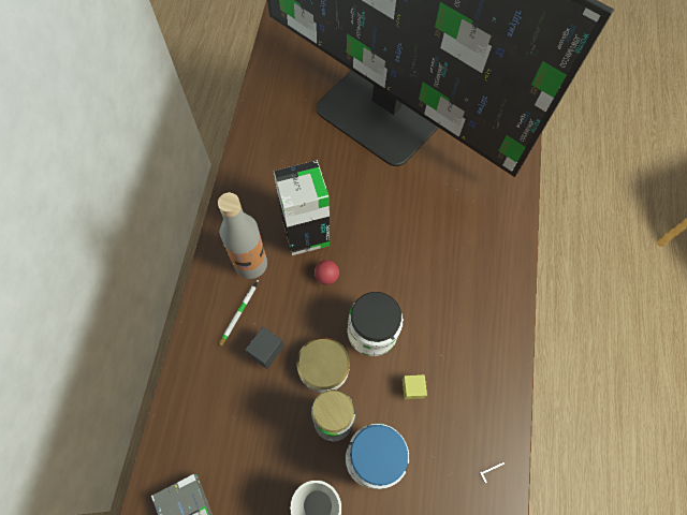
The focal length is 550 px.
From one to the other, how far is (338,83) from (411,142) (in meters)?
0.200

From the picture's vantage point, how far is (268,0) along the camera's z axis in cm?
107.4

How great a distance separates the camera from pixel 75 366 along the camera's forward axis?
1.245 m

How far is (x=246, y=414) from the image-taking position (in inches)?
34.82

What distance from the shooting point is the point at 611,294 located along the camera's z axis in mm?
1866

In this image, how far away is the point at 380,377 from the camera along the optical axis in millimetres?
913

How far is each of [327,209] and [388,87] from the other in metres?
0.305

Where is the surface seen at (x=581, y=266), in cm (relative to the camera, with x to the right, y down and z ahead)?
(78.8, 3.1, 190.2)

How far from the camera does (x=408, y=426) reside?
34.81 inches

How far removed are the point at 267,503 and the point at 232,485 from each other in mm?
61

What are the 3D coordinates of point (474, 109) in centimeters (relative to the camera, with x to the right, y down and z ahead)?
(21.2, -23.9, 91.6)

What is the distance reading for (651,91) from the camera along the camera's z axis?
2183 millimetres

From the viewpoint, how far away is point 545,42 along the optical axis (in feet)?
2.400

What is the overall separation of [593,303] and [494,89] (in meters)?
1.223

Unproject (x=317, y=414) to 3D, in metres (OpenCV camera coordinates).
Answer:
(-0.036, 0.213, 0.751)

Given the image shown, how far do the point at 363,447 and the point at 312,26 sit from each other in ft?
2.480

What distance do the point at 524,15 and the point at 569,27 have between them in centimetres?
6.0

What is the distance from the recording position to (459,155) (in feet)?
3.539
